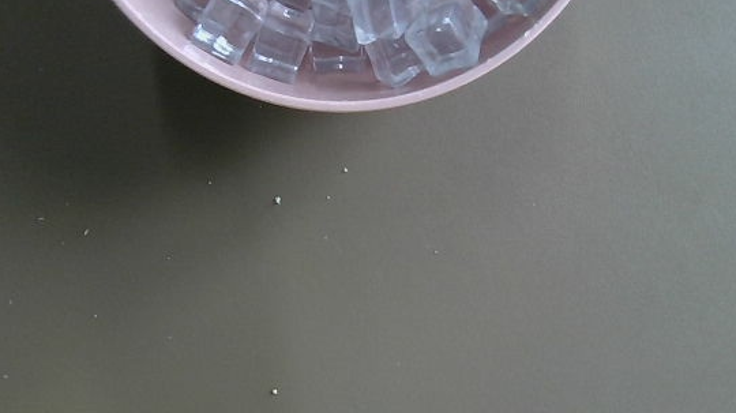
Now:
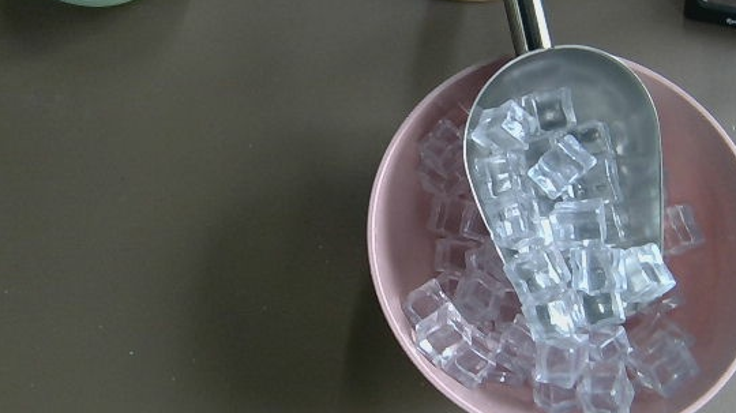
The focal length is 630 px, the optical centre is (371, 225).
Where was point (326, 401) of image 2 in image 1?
[152, 158]
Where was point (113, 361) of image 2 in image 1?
out of view
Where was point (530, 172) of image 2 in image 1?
out of view
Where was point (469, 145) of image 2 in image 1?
out of view
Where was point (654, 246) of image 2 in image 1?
out of view
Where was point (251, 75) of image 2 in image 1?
out of view
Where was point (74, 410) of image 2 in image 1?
out of view
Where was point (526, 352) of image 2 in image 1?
[344, 12]
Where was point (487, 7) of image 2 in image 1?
out of view
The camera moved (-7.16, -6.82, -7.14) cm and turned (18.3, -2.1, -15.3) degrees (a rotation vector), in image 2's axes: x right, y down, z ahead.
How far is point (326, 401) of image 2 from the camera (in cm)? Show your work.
Match in image 1: (152, 158)
Lens distortion: small
Corrected for the turn = (152, 158) rotated by (-18.3, 2.1, 15.3) degrees = (175, 306)
Shift in x = 175 − 326 = -151 px
Pixels from centre = 175 − 371 = -196 px
Depth = (focal length × move right − pixels from centre × move ahead) / shift = (630 × (-7.16) − (-196) × (-7.14)) / (-151) = (-4510.8 − 1399.44) / (-151) = -5910.24 / (-151) = 39.1 cm
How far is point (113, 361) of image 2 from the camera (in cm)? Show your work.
Match in image 1: out of view, so can't triangulate
Depth ≈ 39.6 cm
